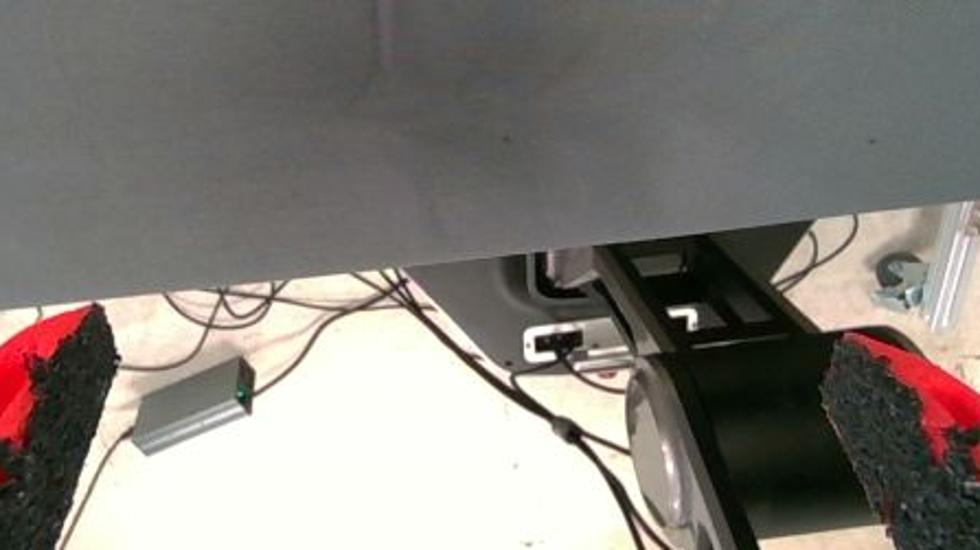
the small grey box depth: 5 feet.
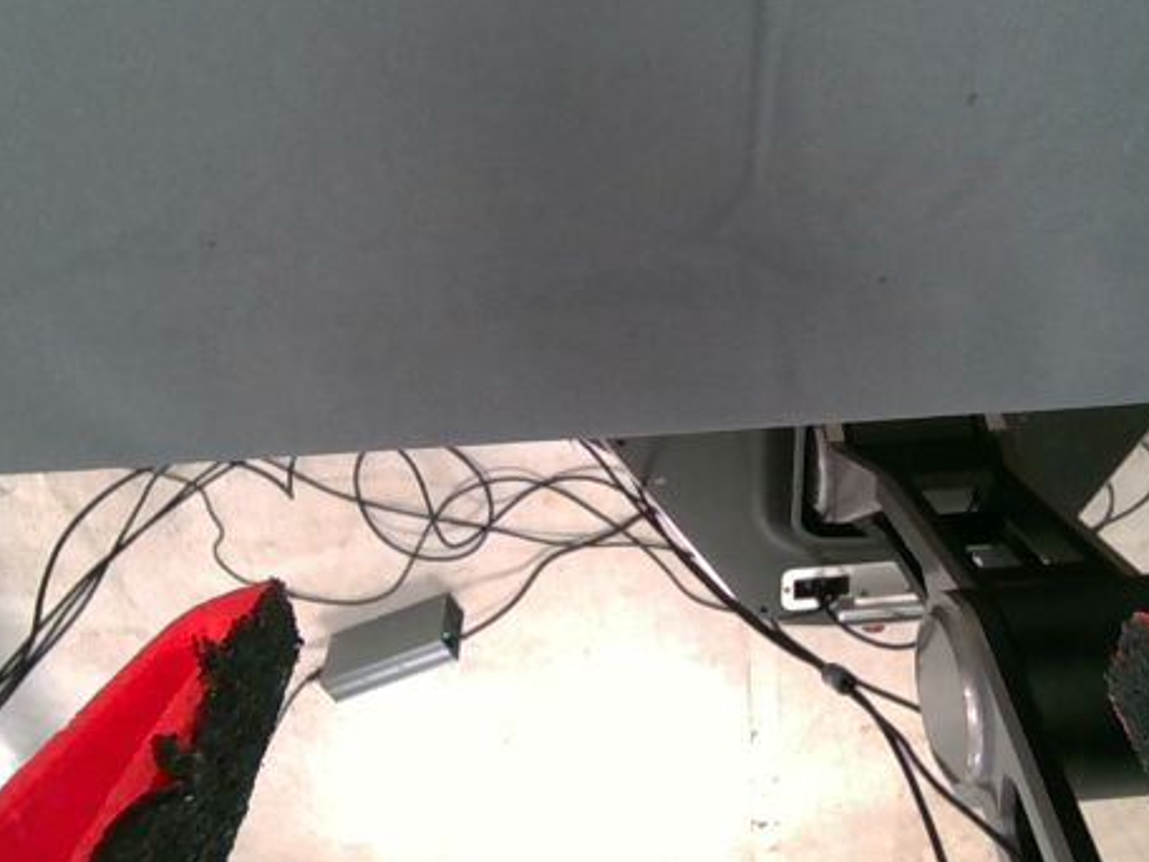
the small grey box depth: 5 feet.
